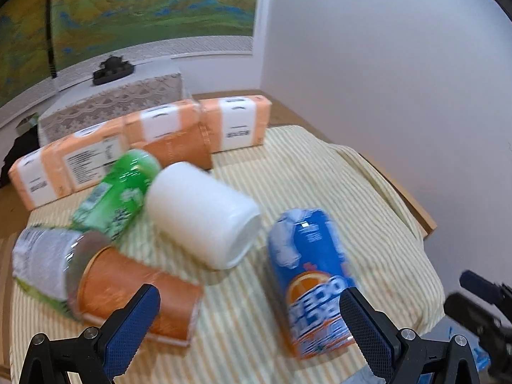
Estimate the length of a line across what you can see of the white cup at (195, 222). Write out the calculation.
Actual size: about 6.8 cm
Opposite edges: (178, 245), (225, 183)
Size in pixels = sqrt((225 - 178)^2 + (245 - 183)^2) = 78 px
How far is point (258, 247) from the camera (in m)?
0.234
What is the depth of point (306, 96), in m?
1.130
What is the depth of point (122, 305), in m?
0.121
